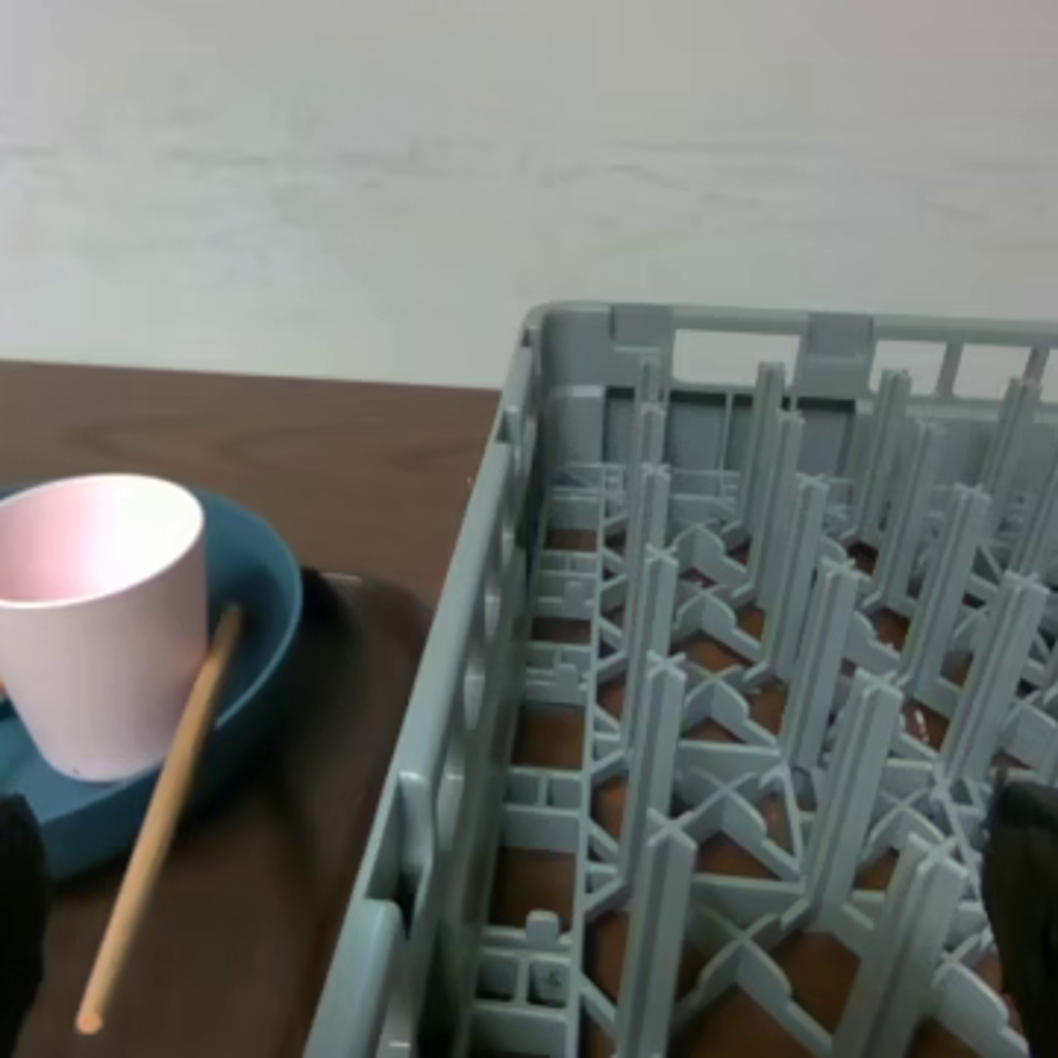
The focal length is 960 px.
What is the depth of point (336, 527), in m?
0.477
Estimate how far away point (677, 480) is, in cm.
47.4
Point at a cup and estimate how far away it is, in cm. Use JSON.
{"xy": [74, 568], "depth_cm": 32.7}
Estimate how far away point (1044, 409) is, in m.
0.441
